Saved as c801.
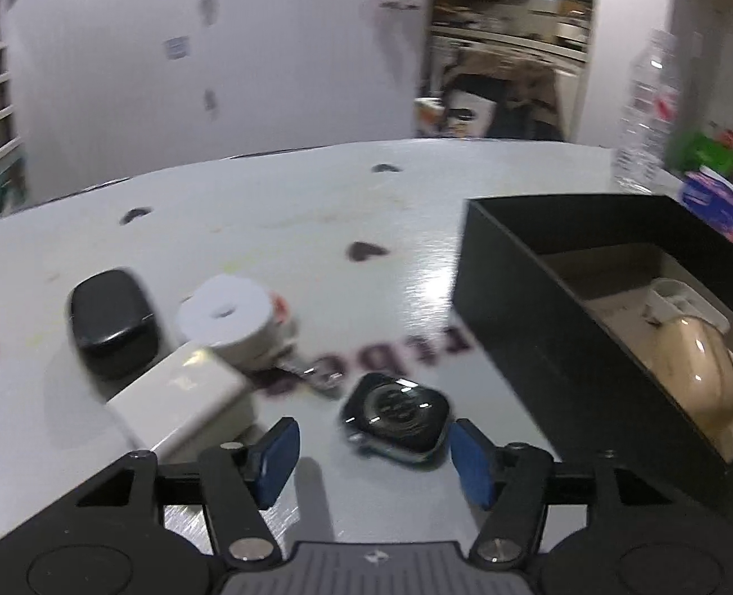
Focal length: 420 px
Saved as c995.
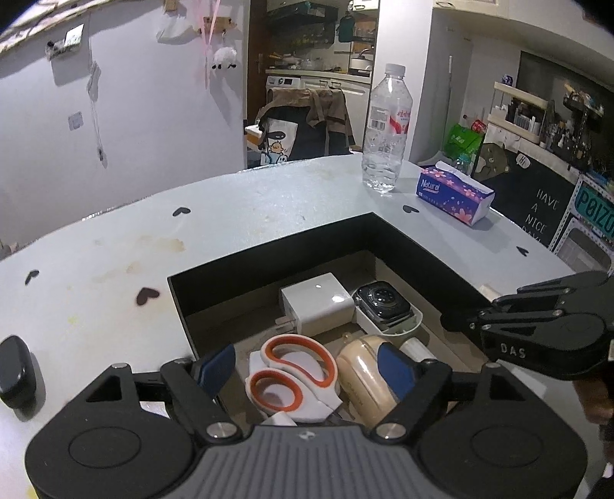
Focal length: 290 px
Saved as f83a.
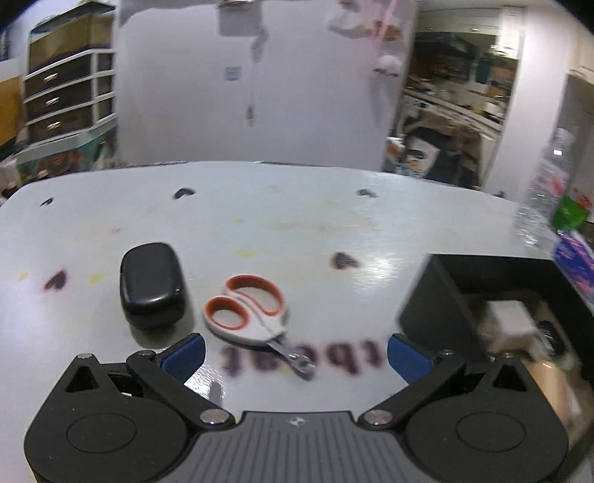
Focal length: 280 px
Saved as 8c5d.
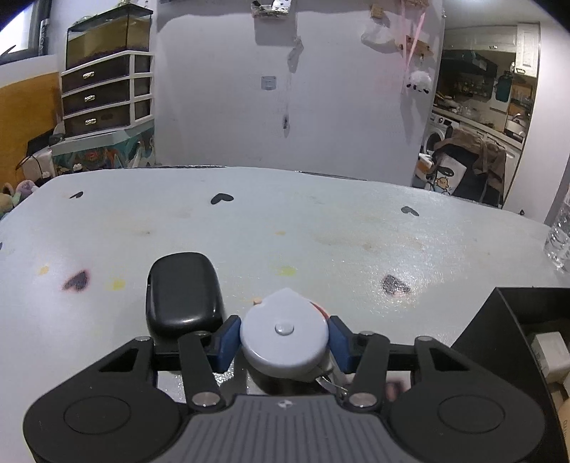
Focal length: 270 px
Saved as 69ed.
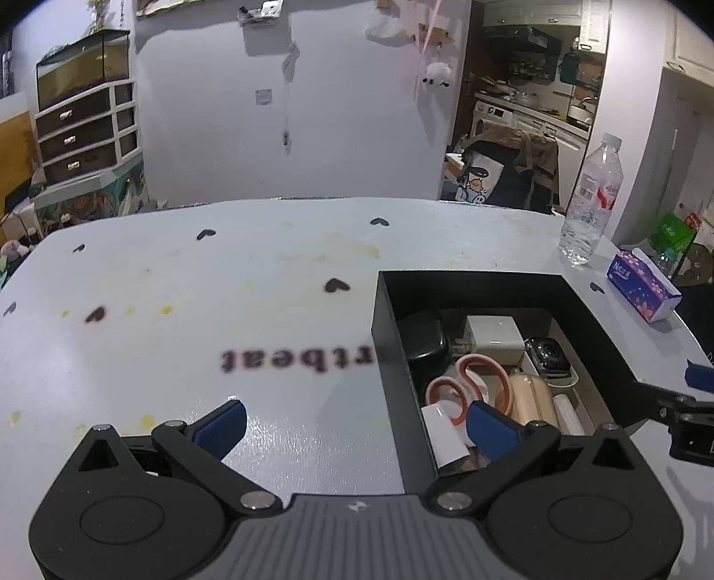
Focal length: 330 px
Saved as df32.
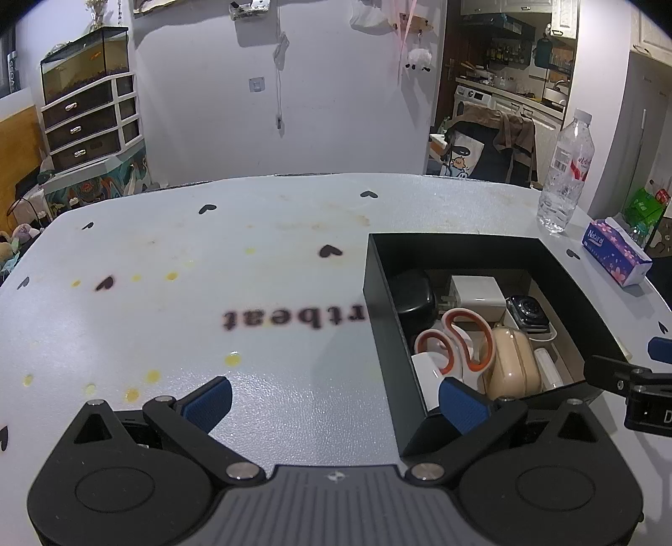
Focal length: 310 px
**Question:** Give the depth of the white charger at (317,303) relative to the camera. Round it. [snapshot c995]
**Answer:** 0.23 m.

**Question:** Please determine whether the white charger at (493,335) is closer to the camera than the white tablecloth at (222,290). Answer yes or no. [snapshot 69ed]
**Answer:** Yes.

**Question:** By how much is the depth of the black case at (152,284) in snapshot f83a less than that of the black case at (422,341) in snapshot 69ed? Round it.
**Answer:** 0.08 m.

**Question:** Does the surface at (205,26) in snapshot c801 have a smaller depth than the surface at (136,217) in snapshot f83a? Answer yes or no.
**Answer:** No.

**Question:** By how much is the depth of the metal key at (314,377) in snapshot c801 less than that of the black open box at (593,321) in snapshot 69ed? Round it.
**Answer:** 0.05 m.

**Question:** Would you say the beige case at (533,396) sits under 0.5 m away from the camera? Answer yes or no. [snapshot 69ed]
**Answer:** Yes.

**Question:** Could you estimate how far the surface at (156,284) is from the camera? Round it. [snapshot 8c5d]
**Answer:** 0.16 m.

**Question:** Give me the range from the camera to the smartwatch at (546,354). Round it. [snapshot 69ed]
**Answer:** 0.26 m.

